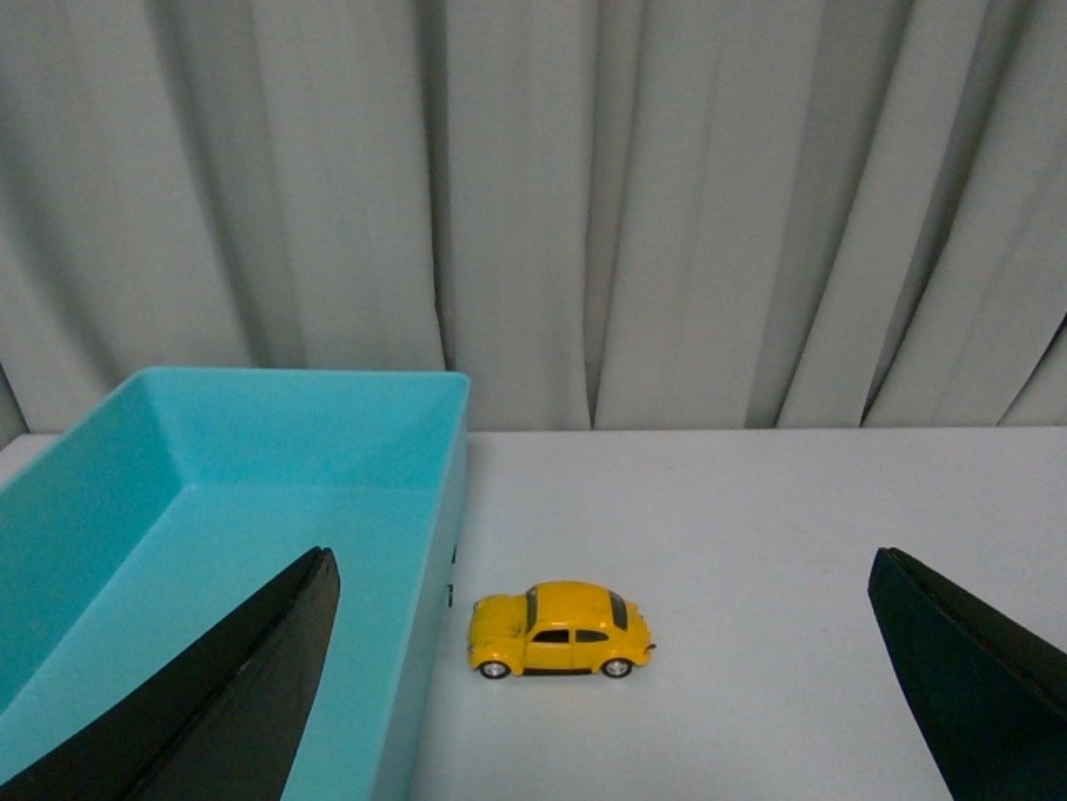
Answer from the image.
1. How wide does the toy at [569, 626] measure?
That'd be about 2 inches.
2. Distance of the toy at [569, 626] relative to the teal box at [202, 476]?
Estimated: 13 inches.
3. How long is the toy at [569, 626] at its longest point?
Estimated 4 inches.
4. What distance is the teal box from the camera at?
Roughly 20 inches from the viewpoint.
